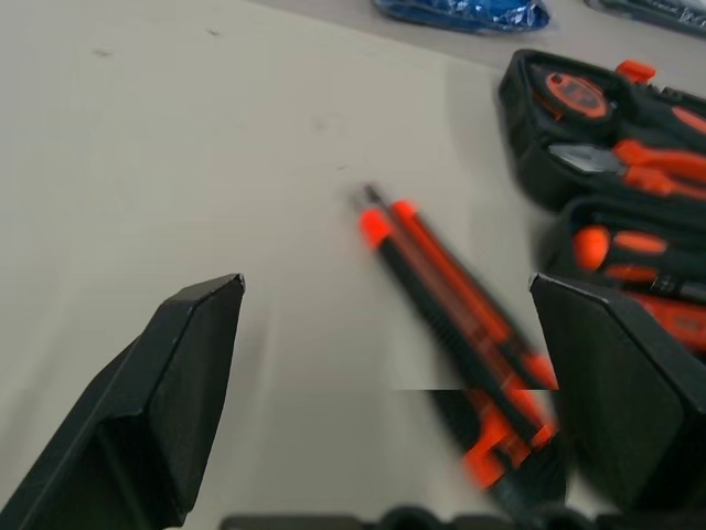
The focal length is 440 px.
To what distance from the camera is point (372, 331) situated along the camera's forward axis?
7.10 inches

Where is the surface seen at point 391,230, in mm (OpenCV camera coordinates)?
(19, -17, 208)

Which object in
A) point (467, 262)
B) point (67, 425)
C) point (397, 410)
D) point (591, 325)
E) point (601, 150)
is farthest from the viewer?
point (601, 150)

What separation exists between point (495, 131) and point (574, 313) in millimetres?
239

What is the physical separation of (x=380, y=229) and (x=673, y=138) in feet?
0.808

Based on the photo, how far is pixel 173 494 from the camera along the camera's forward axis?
6.7 centimetres

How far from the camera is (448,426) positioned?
0.163 meters

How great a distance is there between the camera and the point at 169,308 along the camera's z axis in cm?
7.6

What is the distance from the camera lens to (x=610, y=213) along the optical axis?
0.771 feet

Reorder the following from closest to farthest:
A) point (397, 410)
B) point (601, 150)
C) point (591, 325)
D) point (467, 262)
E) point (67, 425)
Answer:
point (67, 425) → point (591, 325) → point (397, 410) → point (467, 262) → point (601, 150)

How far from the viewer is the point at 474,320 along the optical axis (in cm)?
18.5

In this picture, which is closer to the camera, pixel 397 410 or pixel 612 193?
pixel 397 410

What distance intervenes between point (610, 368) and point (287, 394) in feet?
0.354

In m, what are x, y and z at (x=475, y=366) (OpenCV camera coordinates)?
(0.050, 0.040, 0.174)

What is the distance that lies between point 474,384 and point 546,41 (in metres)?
0.383

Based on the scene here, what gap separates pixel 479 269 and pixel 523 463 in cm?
9.2

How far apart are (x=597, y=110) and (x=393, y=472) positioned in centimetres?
27.6

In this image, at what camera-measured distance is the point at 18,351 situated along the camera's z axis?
0.467 ft

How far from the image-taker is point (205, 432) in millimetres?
77

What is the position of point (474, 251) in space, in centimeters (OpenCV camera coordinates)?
(6.2, -0.8, 22.2)

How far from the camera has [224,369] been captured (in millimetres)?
89

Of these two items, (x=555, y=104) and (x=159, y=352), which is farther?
(x=555, y=104)

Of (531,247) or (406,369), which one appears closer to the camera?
(406,369)
